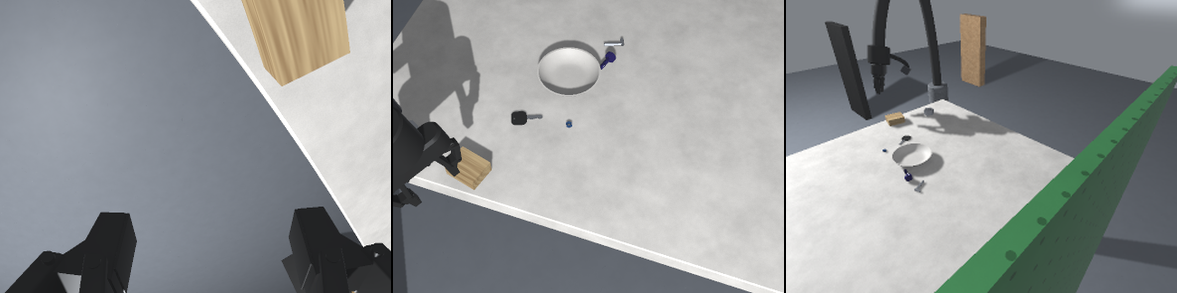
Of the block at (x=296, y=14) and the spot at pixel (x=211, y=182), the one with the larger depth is the spot at pixel (x=211, y=182).
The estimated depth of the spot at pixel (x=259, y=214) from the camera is 7ft.
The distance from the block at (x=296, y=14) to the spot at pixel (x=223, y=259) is 8ft.
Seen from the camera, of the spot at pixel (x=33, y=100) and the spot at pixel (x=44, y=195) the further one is the spot at pixel (x=44, y=195).
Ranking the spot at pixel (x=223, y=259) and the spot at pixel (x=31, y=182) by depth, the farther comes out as the spot at pixel (x=223, y=259).
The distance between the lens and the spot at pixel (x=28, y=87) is 4ft.
